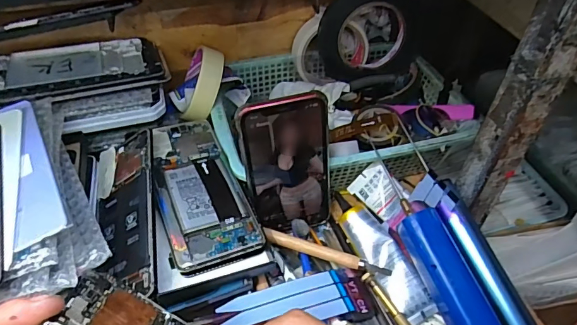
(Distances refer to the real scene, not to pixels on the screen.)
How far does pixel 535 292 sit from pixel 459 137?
215mm

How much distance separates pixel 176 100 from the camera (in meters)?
0.463

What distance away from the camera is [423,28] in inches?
28.72

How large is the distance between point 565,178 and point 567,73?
0.387 m

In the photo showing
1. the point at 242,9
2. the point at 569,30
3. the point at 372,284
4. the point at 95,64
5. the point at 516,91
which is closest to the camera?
the point at 569,30

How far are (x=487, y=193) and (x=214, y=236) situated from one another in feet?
0.787

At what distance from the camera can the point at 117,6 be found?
36.1 cm

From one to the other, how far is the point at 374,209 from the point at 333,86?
0.153m

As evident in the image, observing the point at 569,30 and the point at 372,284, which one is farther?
the point at 372,284

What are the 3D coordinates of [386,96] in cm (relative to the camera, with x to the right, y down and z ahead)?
(11.7, -7.9, 49.9)

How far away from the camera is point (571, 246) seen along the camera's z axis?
0.480 meters

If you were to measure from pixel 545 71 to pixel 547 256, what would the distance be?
296mm

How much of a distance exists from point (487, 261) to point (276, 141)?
0.207 metres

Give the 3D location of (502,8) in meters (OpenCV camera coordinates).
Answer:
(0.172, -0.123, 0.334)

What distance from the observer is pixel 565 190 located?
0.588m

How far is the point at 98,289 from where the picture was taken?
0.720 ft

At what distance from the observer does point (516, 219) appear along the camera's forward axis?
0.555m

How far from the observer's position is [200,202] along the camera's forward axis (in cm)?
36.6

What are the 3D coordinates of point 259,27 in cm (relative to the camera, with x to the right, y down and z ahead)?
(-3.4, -15.6, 48.3)

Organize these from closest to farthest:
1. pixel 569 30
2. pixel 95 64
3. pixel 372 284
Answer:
1. pixel 569 30
2. pixel 372 284
3. pixel 95 64

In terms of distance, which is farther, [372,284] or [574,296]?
[574,296]

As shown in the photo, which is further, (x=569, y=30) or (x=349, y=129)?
(x=349, y=129)

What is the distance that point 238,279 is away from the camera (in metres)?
0.348
